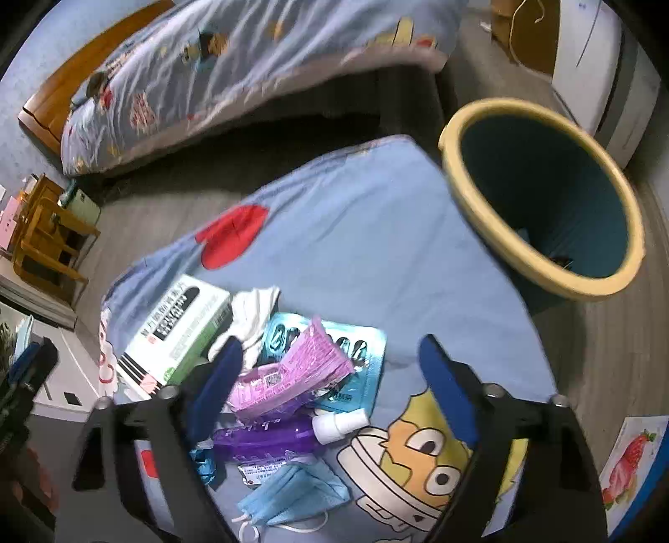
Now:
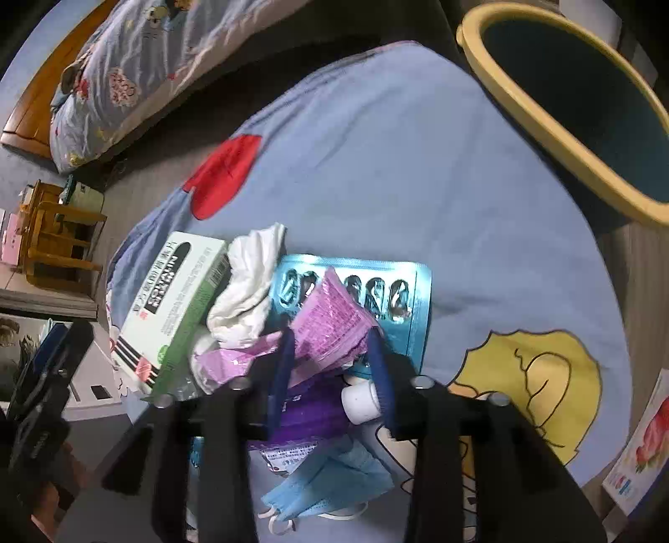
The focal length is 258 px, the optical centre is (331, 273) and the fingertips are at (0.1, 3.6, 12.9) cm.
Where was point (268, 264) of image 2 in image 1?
[263, 317]
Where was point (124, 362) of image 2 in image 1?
[128, 375]
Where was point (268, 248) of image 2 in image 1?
[264, 305]
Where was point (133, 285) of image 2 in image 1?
[135, 310]
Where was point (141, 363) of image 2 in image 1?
[147, 378]
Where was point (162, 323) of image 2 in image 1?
[170, 350]
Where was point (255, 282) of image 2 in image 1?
[251, 329]
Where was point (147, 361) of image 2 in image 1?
[153, 378]
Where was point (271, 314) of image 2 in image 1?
[262, 354]
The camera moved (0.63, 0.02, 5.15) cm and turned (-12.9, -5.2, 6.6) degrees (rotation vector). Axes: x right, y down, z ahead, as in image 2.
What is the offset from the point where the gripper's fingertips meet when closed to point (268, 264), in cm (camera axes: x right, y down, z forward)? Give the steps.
Match in image 1: (263, 317)
Lens distortion: small
With the camera's turn undone = (263, 317) rotated by (12.9, 5.2, -6.6) degrees = (290, 264)
Parallax in x = 290 - 268 = 22 px
Pixels from centre = 290 - 331 = -41 px
Depth = (focal length * move right - pixels from centre * move ahead) / parallax = (258 * 0.63 - (-41) * 5.15) / 22 = (162.54 - (-211.15)) / 22 = 373.69 / 22 = 17.0 cm
Right of the camera = (x - centre x) * depth / focal length = (268 - 331) * 17.0 / 258 = -4.2 cm
Down from the camera = (y - centre y) * depth / focal length = (264 - 273) * 17.0 / 258 = -0.6 cm
Offset = (right, down, depth) - fingertips = (-4.2, -0.6, 17.0) - (0.1, 3.6, 12.9) = (-4.3, -4.2, 4.1) cm
Would the fingertips close on that exact spot? no
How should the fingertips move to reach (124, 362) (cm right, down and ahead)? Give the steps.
Match in image 1: (128, 375)
Lens distortion: too large to triangulate
Depth by eye ~ 14.2 cm
Right of the camera ~ -16.0 cm
Down from the camera ~ 6.9 cm
Offset = (right, down, depth) - fingertips = (-16.0, 6.9, 14.2) - (0.1, 3.6, 12.9) = (-16.1, 3.3, 1.3) cm
Would the fingertips close on that exact spot? no
